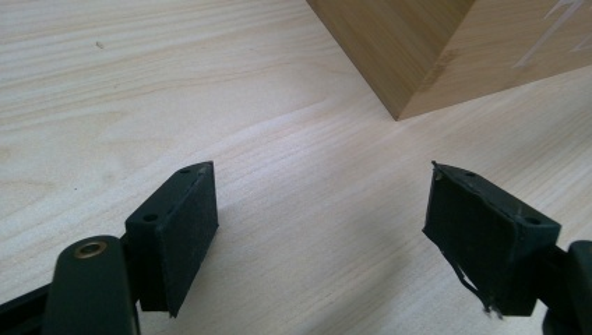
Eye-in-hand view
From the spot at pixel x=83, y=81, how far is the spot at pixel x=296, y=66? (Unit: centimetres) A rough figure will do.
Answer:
around 9 cm
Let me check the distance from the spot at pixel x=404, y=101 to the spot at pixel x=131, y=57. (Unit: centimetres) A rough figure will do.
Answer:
around 13 cm
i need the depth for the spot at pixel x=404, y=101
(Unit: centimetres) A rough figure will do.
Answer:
around 14 cm
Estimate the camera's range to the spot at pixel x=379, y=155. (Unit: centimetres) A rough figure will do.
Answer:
around 13 cm
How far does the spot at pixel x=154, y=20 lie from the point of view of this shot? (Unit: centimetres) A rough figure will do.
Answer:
around 16 cm
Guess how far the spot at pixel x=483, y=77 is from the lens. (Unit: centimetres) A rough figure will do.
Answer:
around 14 cm
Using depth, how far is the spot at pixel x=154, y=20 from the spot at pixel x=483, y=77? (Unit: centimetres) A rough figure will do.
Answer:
around 17 cm
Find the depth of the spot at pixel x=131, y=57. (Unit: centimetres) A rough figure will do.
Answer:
around 14 cm
